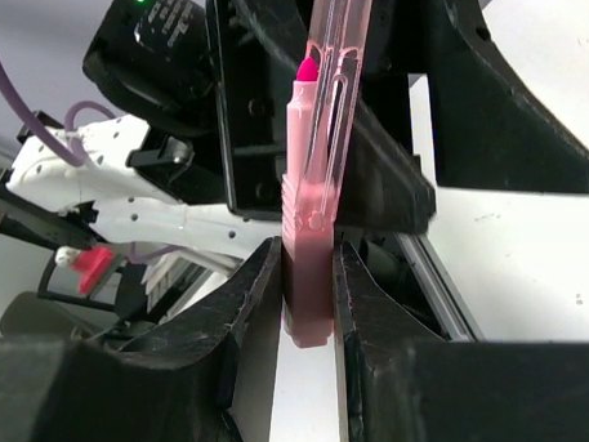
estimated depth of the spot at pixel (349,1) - 11.6cm
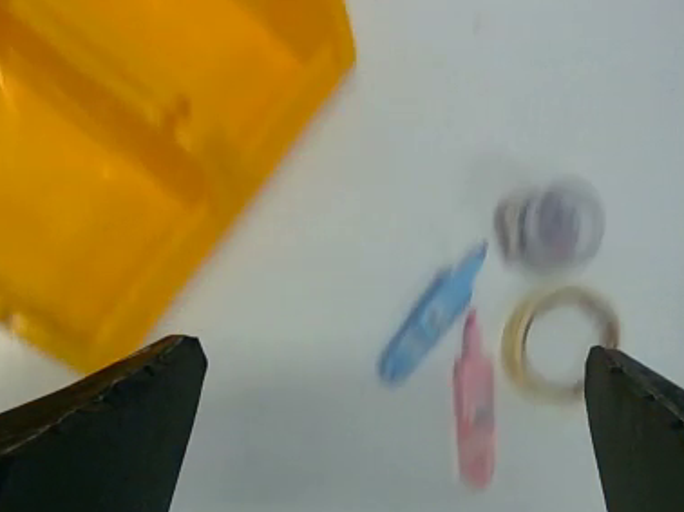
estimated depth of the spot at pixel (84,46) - 33.8cm
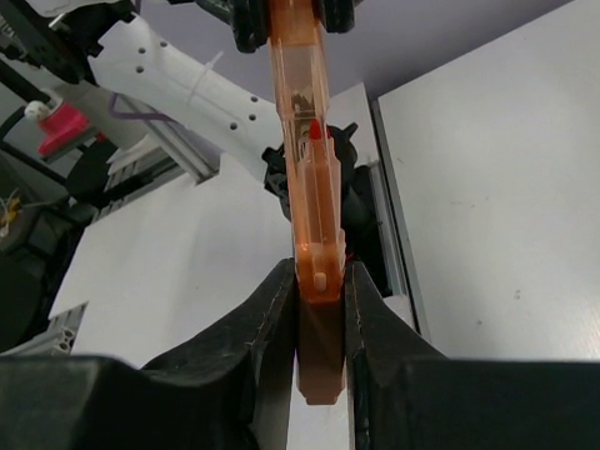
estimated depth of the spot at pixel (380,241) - 52.4cm
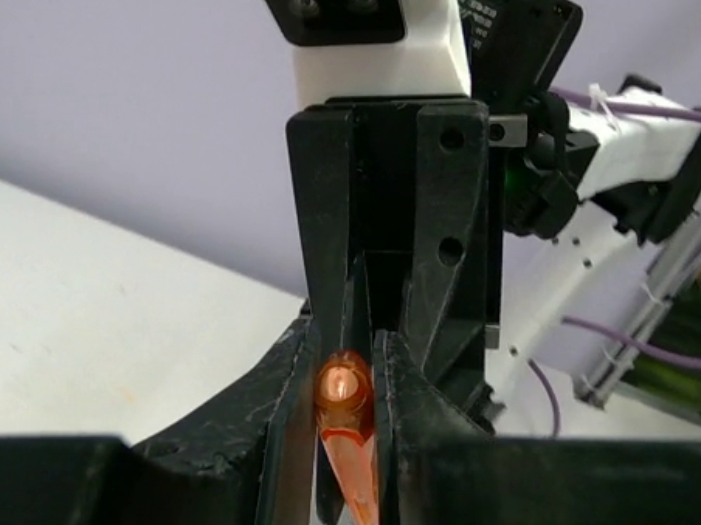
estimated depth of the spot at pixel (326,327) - 18.1cm
